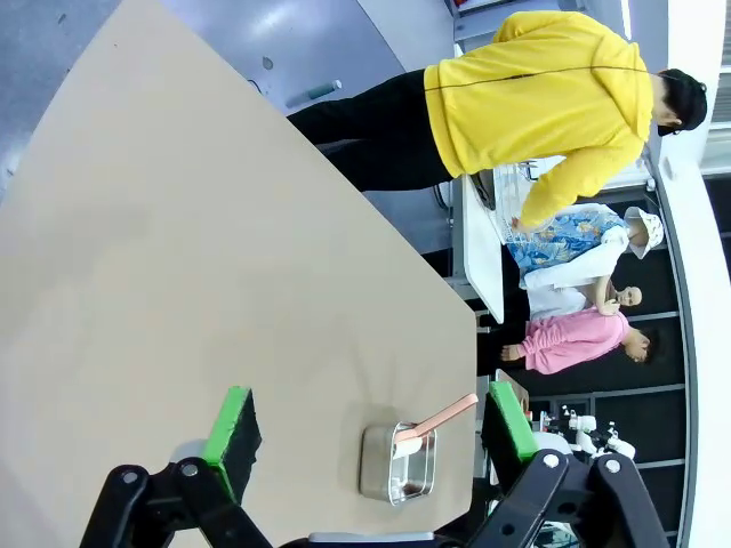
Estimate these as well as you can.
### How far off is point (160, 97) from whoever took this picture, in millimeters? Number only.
336

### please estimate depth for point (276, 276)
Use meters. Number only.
0.465

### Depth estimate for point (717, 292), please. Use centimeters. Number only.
340.3

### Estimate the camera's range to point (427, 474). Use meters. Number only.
0.669

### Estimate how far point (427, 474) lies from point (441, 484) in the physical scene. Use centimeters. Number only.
22.1

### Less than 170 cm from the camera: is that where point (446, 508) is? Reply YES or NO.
YES

